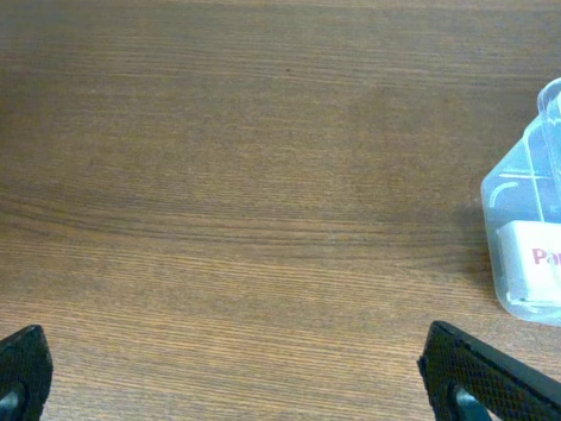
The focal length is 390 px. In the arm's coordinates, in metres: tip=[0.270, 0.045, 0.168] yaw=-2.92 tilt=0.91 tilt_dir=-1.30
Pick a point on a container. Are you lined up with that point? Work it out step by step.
Container: at (552, 184)
Spot straight below the gripper: (256, 377)
Error right in the picture ≈ 0.181 m
Error up in the picture ≈ 0.103 m
Picture right, in the arm's axes = (cos(yaw), sin(yaw)) = (cos(-2.92), sin(-2.92)) = (-0.976, -0.220)
Picture up, in the arm's axes = (-sin(yaw), cos(yaw)) = (0.220, -0.976)
Move = error right · picture right + error up · picture up = 0.181 · (-0.976, -0.220) + 0.103 · (0.220, -0.976) = (-0.154, -0.140) m
Target = tip + move = (0.270, 0.045) + (-0.154, -0.140) = (0.116, -0.095) m
Distance to move = √((-0.154)² + (-0.140)²) = 0.208 m
Lined up (within 0.02 m)? 0.208 ≥ 0.02, so no
